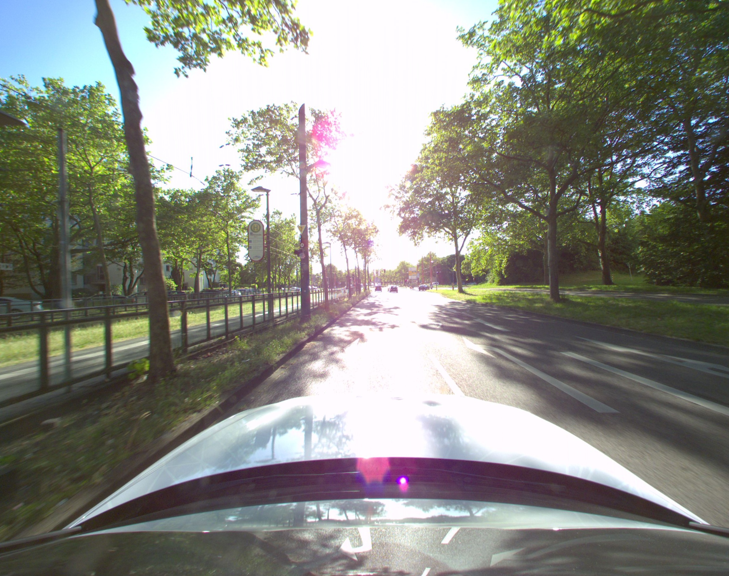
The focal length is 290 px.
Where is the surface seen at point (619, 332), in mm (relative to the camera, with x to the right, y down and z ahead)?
(7610, 1316, 8258)

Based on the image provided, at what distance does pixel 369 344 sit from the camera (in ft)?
24.7

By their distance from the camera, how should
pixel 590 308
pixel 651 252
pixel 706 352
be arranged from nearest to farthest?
pixel 706 352, pixel 590 308, pixel 651 252

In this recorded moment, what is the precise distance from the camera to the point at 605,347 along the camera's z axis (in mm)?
6453

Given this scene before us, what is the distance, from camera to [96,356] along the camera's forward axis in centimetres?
535

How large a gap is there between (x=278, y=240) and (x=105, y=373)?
37.0 m

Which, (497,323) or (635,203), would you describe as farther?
(635,203)

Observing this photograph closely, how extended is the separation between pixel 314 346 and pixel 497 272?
142 ft

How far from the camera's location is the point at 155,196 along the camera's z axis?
415 centimetres

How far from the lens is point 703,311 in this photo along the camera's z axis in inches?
338

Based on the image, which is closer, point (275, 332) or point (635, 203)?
point (275, 332)

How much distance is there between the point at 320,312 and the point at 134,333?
6999mm

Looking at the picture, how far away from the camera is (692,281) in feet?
51.9

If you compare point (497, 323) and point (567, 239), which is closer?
point (497, 323)

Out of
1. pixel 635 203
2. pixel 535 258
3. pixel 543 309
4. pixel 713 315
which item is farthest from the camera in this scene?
pixel 535 258

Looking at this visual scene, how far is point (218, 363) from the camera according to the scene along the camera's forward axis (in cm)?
477

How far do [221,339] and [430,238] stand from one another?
3741cm

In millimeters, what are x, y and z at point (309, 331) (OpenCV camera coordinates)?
(-1586, 1252, 8458)

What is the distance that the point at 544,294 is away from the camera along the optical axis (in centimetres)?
1995

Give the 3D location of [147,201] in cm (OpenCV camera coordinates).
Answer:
(-296, -117, 402)

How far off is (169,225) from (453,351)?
23567mm

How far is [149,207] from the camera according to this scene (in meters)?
3.95

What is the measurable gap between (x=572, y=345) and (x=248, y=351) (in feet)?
24.4
